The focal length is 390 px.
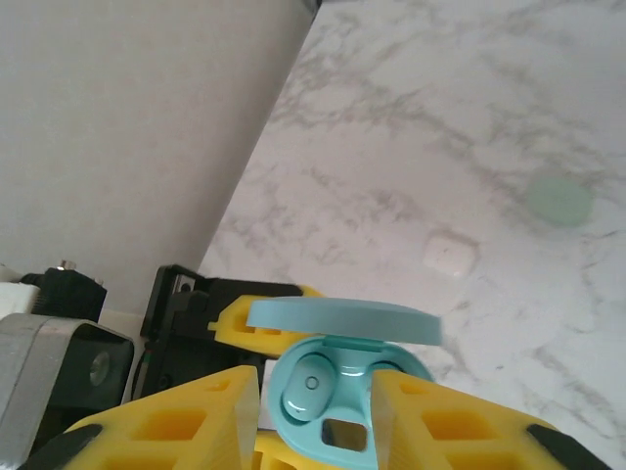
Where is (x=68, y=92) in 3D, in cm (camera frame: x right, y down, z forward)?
(-34.5, -20.6, 54.1)

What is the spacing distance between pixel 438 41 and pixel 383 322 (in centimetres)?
57.2

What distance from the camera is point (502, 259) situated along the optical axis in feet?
1.370

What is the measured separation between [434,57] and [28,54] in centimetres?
54.5

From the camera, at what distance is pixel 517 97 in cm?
45.9

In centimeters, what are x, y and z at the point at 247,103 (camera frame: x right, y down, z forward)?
(-13.0, -26.8, 76.8)

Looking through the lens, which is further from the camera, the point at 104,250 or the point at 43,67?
the point at 104,250

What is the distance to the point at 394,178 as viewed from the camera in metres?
0.528

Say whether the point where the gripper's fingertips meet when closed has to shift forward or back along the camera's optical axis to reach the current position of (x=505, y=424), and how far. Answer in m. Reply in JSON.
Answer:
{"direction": "back", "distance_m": 0.029}

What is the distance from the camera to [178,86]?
65.4 centimetres

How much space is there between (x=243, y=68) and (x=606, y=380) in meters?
0.719

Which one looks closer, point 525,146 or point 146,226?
point 525,146

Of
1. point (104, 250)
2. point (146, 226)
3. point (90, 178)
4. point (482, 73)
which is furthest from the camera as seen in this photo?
point (146, 226)

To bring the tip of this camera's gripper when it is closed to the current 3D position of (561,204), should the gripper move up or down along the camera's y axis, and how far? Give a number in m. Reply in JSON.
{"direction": "up", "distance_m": 0.071}

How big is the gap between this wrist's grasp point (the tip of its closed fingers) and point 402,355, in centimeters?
4.2

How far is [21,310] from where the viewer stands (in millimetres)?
114

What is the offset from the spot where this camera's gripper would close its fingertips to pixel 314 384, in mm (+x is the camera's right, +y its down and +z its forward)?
(0, 13, 35)

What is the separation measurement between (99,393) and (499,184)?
0.443 metres

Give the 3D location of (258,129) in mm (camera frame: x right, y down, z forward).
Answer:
(-113, -224, 798)

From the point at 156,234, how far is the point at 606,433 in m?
0.680

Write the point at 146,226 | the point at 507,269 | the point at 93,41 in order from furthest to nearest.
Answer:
the point at 146,226, the point at 93,41, the point at 507,269

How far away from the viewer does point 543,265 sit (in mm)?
393

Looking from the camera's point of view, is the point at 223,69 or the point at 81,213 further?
the point at 223,69

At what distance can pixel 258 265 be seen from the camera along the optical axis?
632 millimetres

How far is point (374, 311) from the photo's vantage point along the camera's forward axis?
0.097 meters

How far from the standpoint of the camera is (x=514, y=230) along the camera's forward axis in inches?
16.49

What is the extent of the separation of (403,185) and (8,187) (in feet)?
1.759
